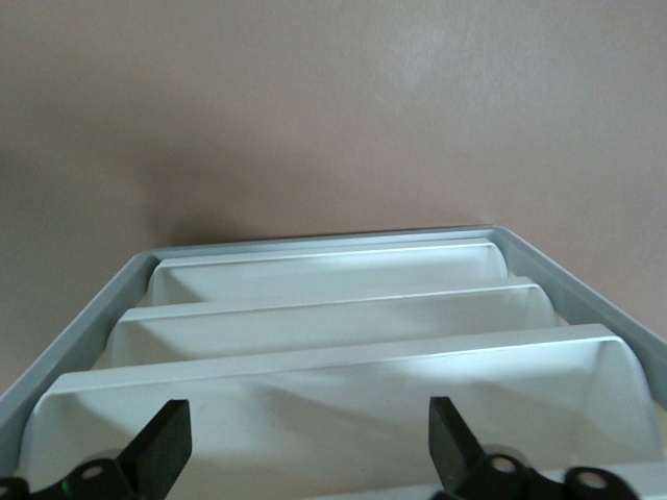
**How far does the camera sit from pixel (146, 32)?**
25.6 cm

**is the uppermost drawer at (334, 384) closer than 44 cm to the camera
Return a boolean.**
true

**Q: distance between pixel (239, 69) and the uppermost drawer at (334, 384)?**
21.2 cm

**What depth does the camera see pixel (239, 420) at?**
18.3 cm

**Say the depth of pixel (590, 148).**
30.4 cm

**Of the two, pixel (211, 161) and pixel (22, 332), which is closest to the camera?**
pixel (211, 161)

